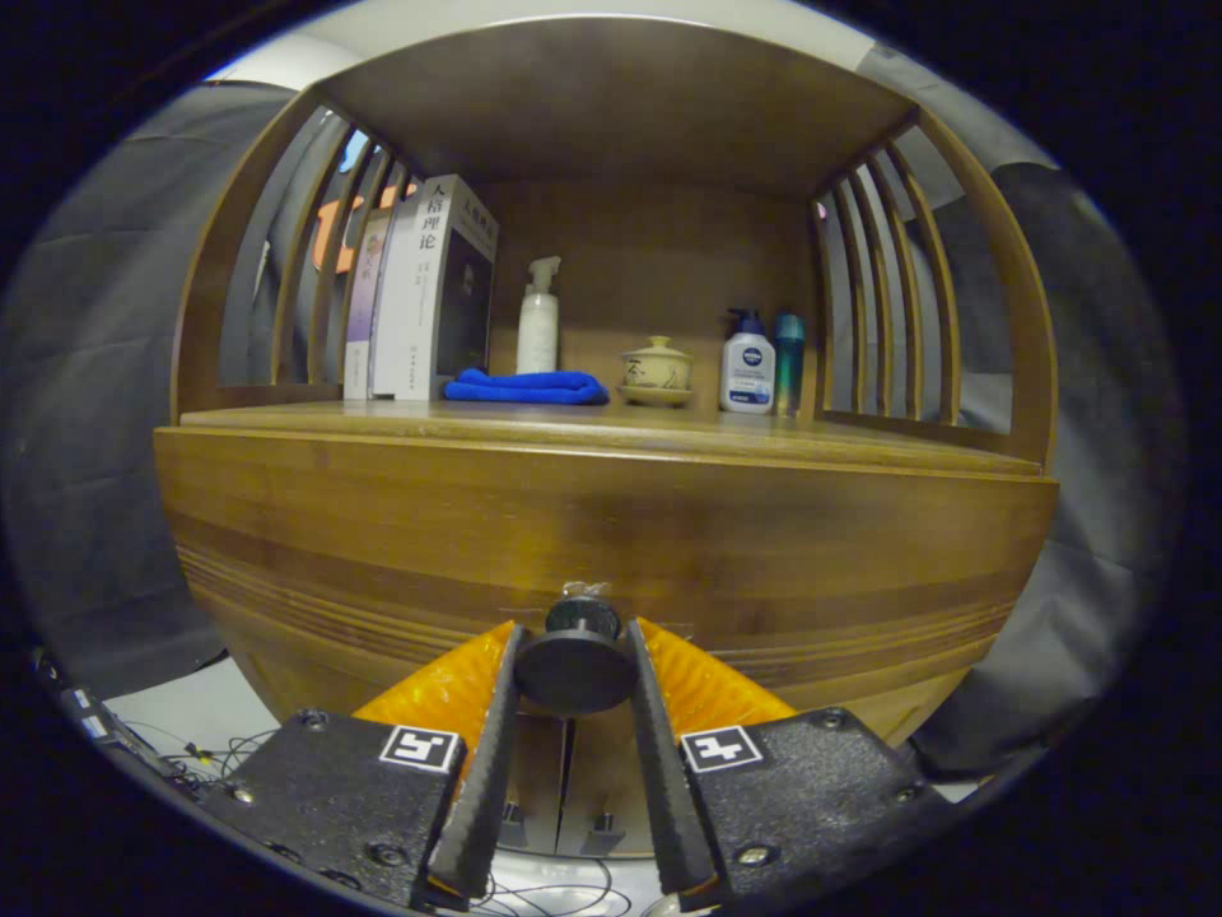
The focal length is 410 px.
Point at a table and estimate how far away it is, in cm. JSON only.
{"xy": [597, 431], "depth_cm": 14.1}
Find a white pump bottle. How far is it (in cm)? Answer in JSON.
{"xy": [537, 319], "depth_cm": 42.5}
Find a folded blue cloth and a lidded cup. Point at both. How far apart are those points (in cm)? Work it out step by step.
Folded blue cloth: pixel (526, 386), depth ≈ 34.6 cm
Lidded cup: pixel (657, 369), depth ≈ 39.4 cm
Offset in the image plane ≈ 12.7 cm
Depth offset = 39.4 - 34.6 = 4.8 cm
Distance = sqrt(offset in the image plane^2 + depth offset^2) = sqrt(12.7^2 + 4.8^2) = 13.6 cm
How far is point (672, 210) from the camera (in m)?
0.426
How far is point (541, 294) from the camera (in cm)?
42.5
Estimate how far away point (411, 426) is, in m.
0.147
